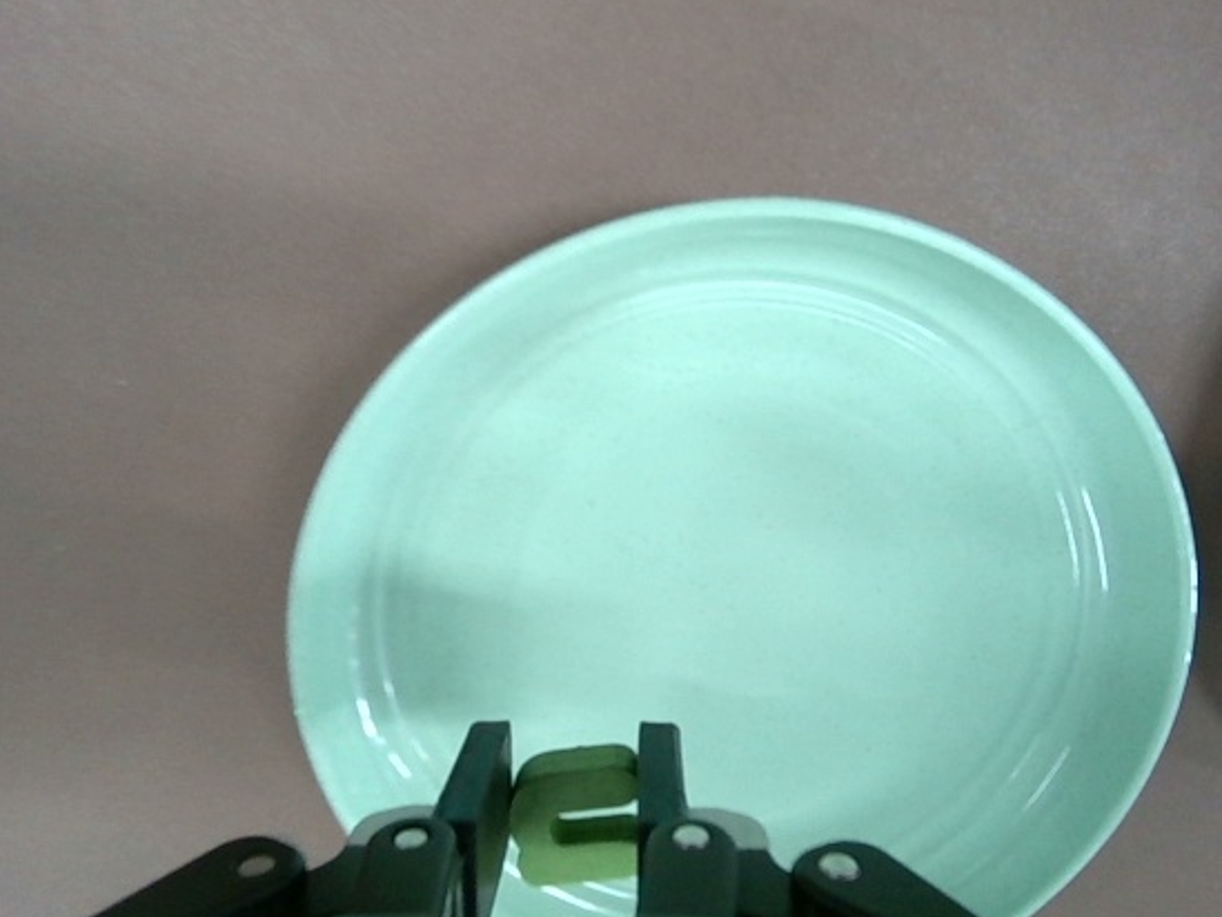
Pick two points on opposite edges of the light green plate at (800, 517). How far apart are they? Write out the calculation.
Real size: about 18.8 cm
Opposite edges: (322, 475), (1196, 609)
Size in the image = sqrt((1196 - 322)^2 + (609 - 475)^2) = 884 px
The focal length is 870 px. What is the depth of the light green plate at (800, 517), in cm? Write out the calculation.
Depth = focal length * real size / size in the image = 870 * 18.8 / 884 = 18.5 cm
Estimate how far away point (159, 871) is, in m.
0.231
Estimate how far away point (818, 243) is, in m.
0.170
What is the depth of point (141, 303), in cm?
19.0
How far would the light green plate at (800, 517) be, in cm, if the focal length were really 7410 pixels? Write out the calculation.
Depth = focal length * real size / size in the image = 7410 * 18.8 / 884 = 157.6 cm
